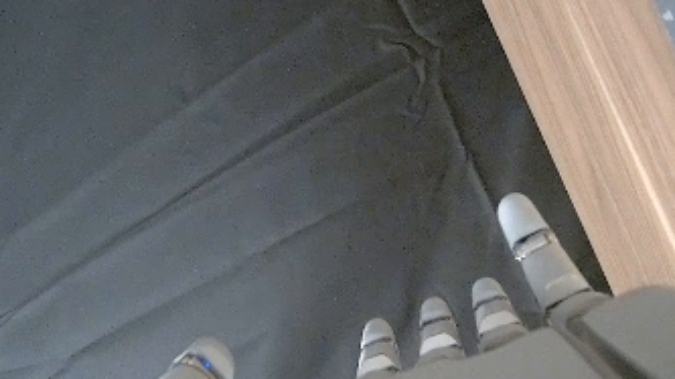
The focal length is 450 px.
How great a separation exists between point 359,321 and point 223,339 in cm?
16.5

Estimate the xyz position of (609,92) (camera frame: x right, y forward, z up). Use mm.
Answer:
(192, 317, 62)

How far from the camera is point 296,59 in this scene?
55.2cm

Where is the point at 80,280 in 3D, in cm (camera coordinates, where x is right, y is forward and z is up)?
(-31.9, 57.3, -10.7)

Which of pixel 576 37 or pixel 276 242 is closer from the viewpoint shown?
pixel 576 37

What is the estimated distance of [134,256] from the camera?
1.846ft

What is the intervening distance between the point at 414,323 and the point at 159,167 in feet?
1.154

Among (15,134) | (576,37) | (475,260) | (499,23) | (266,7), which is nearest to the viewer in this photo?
(576,37)

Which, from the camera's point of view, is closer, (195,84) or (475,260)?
(475,260)

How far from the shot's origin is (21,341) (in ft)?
1.908

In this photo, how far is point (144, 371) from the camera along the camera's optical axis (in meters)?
0.548

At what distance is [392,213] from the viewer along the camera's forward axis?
528 millimetres

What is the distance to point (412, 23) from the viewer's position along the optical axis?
1.789 feet

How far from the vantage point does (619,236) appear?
38.7 centimetres

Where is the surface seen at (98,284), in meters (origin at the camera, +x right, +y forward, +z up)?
(-0.295, 0.568, -0.111)

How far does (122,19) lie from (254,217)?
0.274 meters

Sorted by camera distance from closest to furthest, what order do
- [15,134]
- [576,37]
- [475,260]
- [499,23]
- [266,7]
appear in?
[576,37] < [499,23] < [475,260] < [266,7] < [15,134]

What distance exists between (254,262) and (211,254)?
0.173 ft

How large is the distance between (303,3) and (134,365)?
1.473ft

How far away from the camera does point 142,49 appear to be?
582 millimetres

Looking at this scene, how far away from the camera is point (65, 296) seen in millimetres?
575

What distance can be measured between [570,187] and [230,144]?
1.258ft

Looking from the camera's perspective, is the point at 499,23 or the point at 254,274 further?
the point at 254,274
